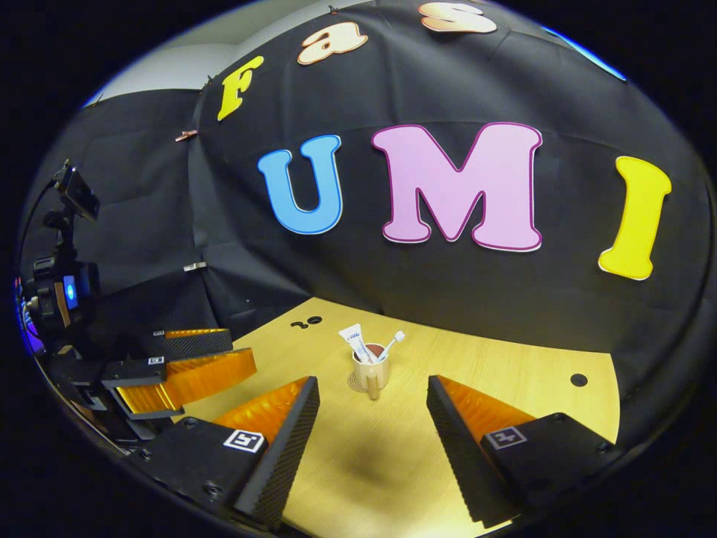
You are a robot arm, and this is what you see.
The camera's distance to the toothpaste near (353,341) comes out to 18.6 in.
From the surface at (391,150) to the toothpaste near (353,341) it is 18.7 in.
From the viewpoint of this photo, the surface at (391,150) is 18.6 in away.
